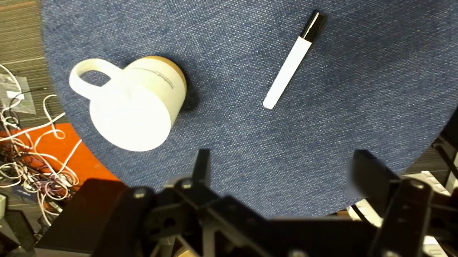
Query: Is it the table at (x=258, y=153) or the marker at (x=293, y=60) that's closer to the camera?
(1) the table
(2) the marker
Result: (2) the marker
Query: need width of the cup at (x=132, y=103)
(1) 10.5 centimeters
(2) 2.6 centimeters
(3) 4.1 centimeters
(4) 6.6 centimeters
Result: (1) 10.5 centimeters
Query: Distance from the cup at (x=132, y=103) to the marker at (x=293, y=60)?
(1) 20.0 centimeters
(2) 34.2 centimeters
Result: (1) 20.0 centimeters
